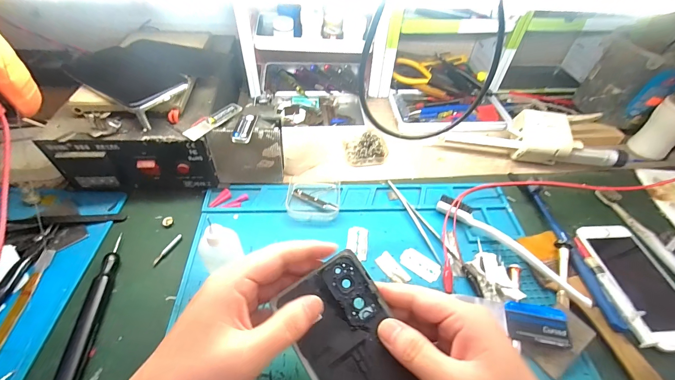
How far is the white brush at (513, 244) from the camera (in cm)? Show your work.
Opposite edges: (438, 200), (591, 300)
True size across the view ≈ 20.4 cm
Apparent size = √((591 - 438)² + (300 - 200)²) = 183 px
Focal length ≈ 310 px
Distance = focal length × true size / apparent size = 310 × 20.4 / 183 = 34.6 cm
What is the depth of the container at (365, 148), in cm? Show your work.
Opposite edges: (343, 148), (387, 148)
True size across the view ≈ 6.5 cm
Apparent size = 387 - 343 = 44 px
Distance = focal length × true size / apparent size = 310 × 6.5 / 44 = 45.8 cm
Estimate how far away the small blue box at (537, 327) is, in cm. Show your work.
Opposite edges: (506, 319), (568, 329)
True size across the view ≈ 5.9 cm
Apparent size = √((568 - 506)² + (329 - 319)²) = 63 px
Distance = focal length × true size / apparent size = 310 × 5.9 / 63 = 29.0 cm
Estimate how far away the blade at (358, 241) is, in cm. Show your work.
Opposite edges: (363, 227), (359, 260)
True size across the view ≈ 3.8 cm
Apparent size = √((363 - 359)² + (260 - 227)²) = 33 px
Distance = focal length × true size / apparent size = 310 × 3.8 / 33 = 35.7 cm
